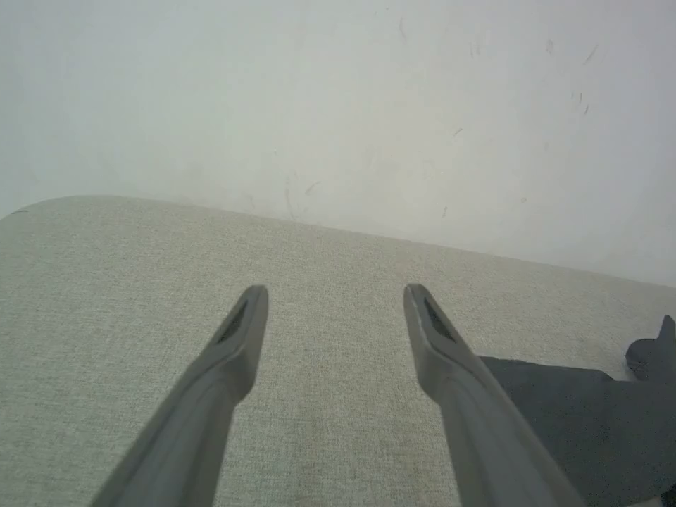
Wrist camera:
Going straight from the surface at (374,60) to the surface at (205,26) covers 22 cm.
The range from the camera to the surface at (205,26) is 43 cm.
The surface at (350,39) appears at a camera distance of 44 cm.
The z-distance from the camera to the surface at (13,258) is 29 cm.
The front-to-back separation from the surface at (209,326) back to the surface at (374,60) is 21 cm.
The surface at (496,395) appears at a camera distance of 7 cm.
